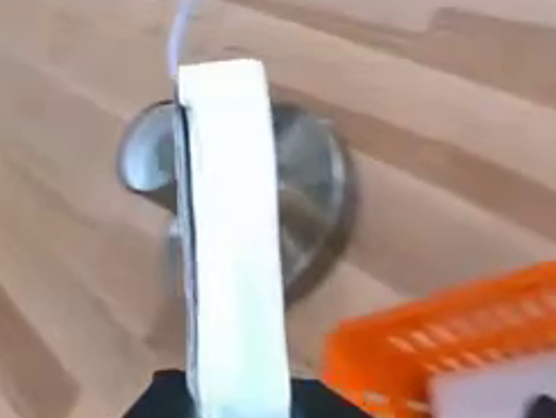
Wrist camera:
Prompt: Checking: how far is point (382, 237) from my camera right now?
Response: 316 millimeters

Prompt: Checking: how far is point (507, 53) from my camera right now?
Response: 315 millimeters

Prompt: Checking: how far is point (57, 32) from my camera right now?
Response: 533 millimeters

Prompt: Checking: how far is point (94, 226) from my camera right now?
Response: 430 millimeters

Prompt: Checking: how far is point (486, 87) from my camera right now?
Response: 315 millimeters

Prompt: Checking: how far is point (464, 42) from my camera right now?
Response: 329 millimeters

